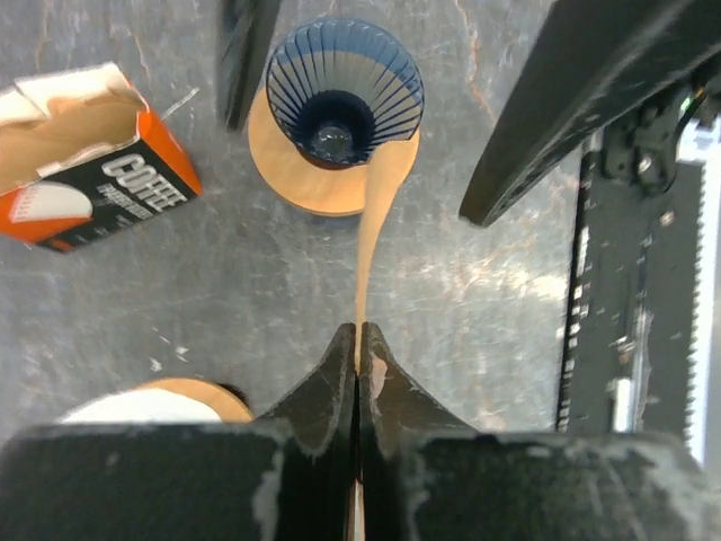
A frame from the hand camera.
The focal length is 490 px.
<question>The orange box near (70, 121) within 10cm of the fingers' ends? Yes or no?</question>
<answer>No.</answer>
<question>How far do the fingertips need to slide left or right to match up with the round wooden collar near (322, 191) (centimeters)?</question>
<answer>Measured sideways from the fingers, the position of the round wooden collar near (322, 191) is 2.6cm left.</answer>
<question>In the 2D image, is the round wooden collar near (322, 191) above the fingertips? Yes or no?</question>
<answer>Yes.</answer>
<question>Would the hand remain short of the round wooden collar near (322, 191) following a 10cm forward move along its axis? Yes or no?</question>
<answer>Yes.</answer>
